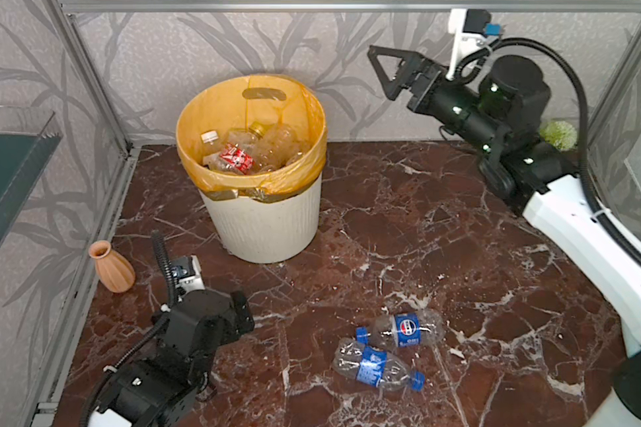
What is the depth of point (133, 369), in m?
0.561
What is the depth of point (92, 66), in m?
1.066
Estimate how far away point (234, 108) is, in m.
0.961
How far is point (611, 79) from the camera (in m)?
1.119
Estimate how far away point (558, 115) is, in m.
1.218
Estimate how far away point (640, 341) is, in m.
0.472
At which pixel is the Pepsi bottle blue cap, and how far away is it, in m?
(399, 330), 0.862 m
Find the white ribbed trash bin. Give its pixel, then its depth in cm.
(263, 231), 90.5 cm
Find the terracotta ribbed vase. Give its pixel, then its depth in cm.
(112, 270), 90.6 cm
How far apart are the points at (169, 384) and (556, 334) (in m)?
0.709
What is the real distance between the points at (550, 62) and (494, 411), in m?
0.582
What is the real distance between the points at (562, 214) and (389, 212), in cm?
59.4
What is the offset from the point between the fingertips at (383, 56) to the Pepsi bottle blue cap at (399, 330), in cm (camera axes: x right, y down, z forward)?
4.7, 43.5, 18.6
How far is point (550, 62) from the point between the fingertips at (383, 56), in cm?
21.7
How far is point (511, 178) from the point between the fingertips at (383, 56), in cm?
24.9
